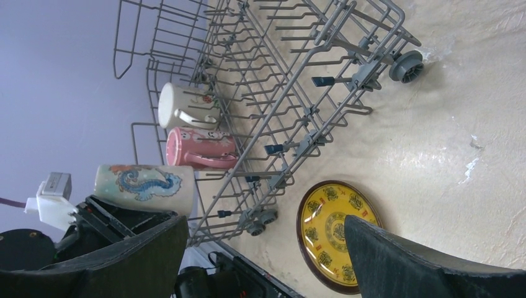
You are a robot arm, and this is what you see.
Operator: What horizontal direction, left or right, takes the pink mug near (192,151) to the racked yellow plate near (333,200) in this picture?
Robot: Right.
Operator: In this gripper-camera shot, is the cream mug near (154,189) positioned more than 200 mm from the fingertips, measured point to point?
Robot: Yes.
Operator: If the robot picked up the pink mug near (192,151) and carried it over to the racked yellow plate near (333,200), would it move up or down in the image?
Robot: Down.
